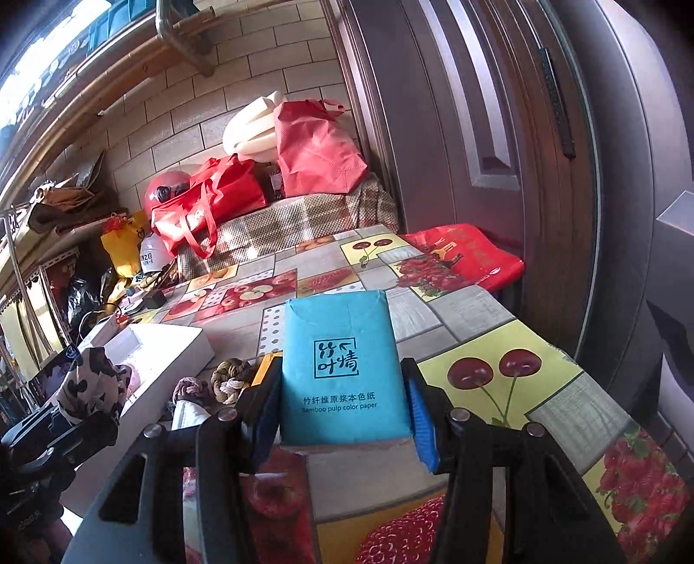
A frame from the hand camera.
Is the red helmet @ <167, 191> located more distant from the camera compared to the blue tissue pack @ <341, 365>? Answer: Yes
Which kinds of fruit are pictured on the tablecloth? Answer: Cherries, apples and red berries
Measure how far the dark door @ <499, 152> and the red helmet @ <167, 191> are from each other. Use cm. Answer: Around 106.7 centimetres
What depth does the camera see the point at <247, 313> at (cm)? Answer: Around 42.3 centimetres
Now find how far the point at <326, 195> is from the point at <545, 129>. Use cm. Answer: Around 60.8 centimetres
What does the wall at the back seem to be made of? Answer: Bricks or brick-shaped tiles
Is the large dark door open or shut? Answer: Open
